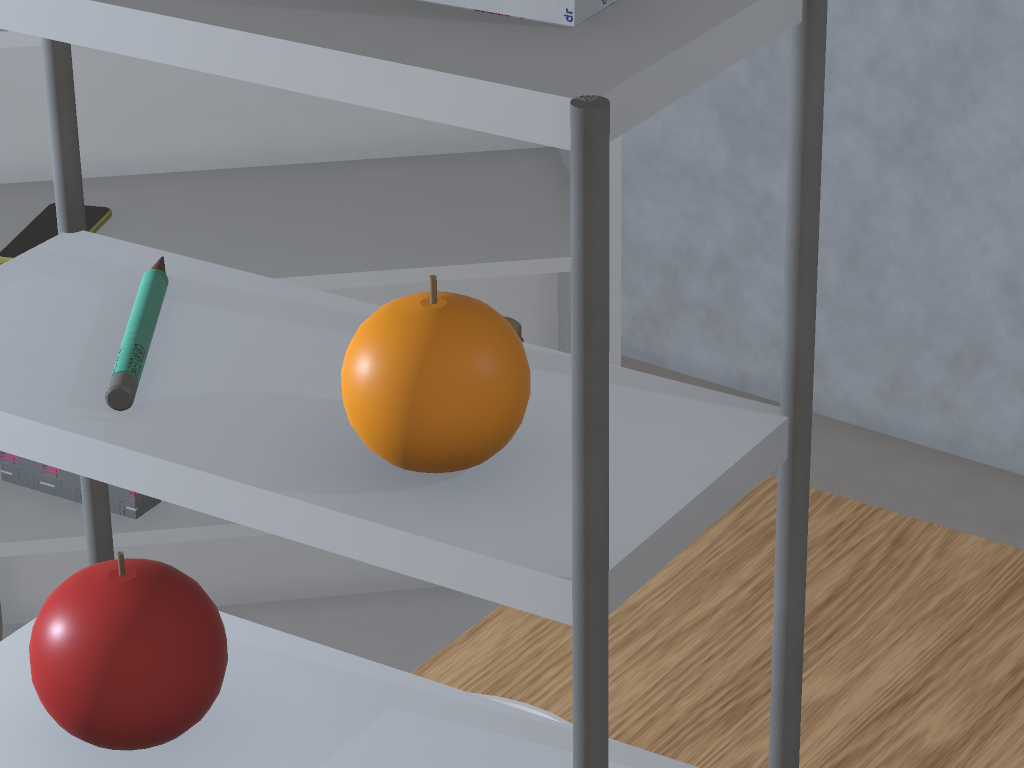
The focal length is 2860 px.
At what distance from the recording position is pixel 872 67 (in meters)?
3.651

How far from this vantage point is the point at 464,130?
3215 mm

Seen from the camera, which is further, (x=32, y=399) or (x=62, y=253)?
(x=62, y=253)

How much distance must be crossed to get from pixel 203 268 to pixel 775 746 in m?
0.310

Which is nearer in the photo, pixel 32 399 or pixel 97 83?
pixel 32 399

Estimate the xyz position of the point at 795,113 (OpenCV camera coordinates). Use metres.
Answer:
(0.101, -0.096, 1.016)

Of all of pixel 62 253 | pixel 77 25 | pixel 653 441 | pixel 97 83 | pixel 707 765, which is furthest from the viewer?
pixel 97 83

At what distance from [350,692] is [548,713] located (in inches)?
9.82

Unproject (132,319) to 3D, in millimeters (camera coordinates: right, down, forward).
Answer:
(-150, -25, 1130)

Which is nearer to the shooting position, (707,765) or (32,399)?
(32,399)

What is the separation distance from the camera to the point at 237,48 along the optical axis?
3.117 ft

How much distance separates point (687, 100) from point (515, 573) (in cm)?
291.8

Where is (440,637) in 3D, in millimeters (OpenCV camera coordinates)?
(-84, 298, 3363)

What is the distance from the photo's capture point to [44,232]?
9.890 feet

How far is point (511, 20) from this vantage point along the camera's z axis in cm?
95.2

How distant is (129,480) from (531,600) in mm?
174

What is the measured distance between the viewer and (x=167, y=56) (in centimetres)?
96.8

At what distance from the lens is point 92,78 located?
312.4 centimetres

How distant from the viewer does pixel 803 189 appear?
1.027 metres

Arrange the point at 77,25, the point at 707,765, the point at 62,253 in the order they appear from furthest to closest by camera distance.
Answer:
the point at 707,765 > the point at 62,253 > the point at 77,25

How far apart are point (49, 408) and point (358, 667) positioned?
0.728ft

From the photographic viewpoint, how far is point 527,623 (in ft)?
5.382

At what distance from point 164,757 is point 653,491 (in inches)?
10.92
